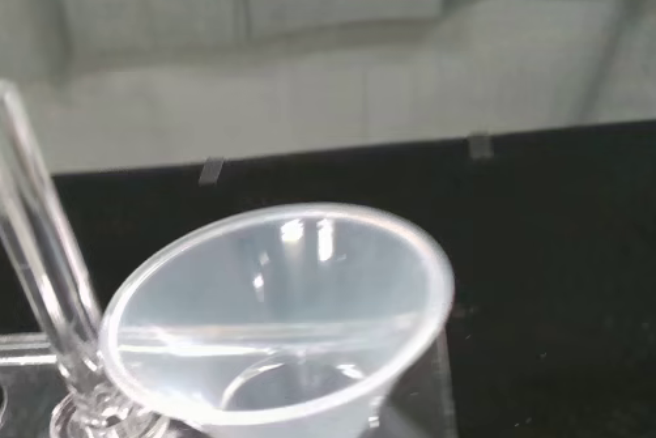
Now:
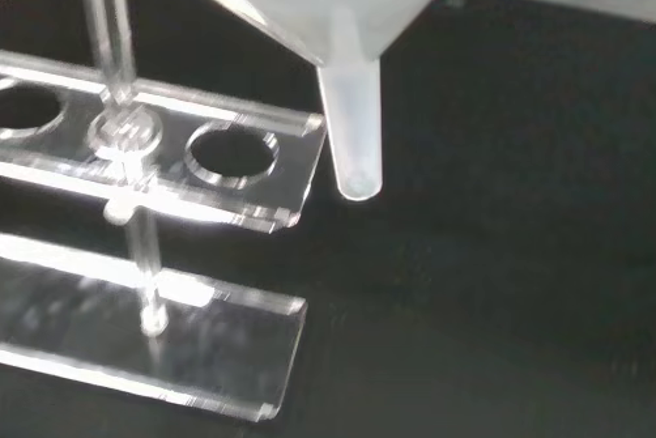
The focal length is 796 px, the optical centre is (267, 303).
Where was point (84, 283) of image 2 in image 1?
out of view
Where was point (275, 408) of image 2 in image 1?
out of view
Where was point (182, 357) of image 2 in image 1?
out of view
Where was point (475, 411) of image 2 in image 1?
out of view
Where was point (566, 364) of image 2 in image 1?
out of view
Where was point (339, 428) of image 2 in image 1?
out of view
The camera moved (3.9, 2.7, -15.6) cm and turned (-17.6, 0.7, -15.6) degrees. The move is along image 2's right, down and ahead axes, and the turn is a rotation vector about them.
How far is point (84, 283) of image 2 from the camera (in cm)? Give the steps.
Match in image 1: out of view, so can't triangulate
Depth ≈ 57.6 cm
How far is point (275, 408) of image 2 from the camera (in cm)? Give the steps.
Match in image 1: out of view, so can't triangulate
Depth ≈ 52.5 cm
